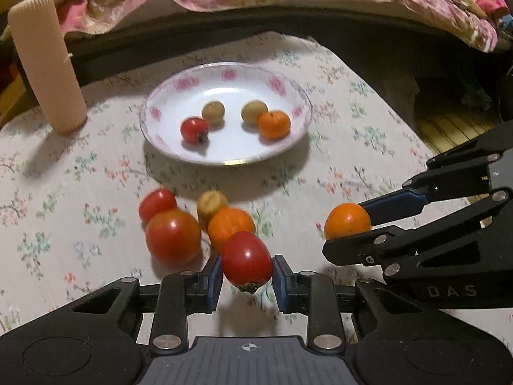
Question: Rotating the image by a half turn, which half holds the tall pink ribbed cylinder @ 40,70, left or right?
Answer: right

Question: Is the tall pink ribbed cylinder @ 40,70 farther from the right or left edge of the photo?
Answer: right

